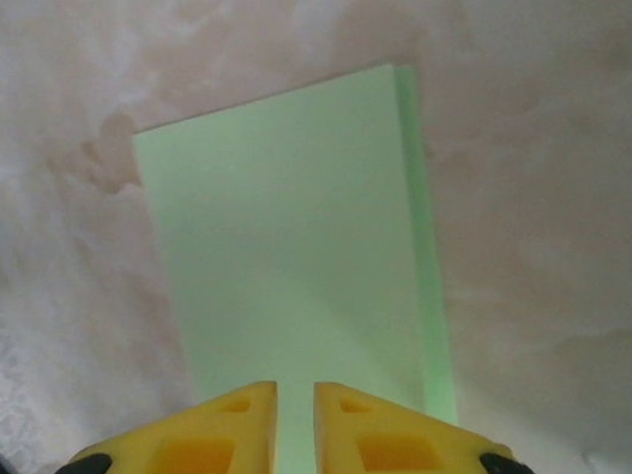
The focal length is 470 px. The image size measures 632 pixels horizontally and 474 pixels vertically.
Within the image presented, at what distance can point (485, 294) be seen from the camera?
9.2cm

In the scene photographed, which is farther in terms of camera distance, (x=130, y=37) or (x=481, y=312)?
(x=130, y=37)

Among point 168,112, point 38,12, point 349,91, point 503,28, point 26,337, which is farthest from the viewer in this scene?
point 26,337

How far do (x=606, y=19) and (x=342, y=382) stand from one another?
0.094 metres

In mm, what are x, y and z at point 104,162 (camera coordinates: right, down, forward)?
(-76, -27, 165)

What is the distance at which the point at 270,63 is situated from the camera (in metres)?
0.108

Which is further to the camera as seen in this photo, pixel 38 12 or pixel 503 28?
pixel 38 12

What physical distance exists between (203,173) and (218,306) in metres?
0.042

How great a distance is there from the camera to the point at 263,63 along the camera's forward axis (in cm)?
10.9

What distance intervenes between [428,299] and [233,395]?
0.044 meters

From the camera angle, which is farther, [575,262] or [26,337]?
[26,337]

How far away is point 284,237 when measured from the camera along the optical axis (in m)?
0.120

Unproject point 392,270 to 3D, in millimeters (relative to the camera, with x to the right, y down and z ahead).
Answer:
(17, 7, 103)

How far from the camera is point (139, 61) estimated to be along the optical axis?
0.448 ft

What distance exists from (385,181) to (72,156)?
0.450ft

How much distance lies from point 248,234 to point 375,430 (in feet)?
0.228

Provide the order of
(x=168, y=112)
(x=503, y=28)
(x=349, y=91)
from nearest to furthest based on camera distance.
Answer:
(x=503, y=28) → (x=349, y=91) → (x=168, y=112)

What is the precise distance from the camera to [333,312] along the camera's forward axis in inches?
4.62

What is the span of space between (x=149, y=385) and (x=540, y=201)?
0.554ft

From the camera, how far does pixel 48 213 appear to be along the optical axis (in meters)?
0.208

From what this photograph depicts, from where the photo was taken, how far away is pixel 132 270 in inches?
6.87

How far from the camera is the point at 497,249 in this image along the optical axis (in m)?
0.088

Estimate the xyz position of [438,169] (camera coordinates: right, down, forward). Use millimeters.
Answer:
(23, -13, 91)
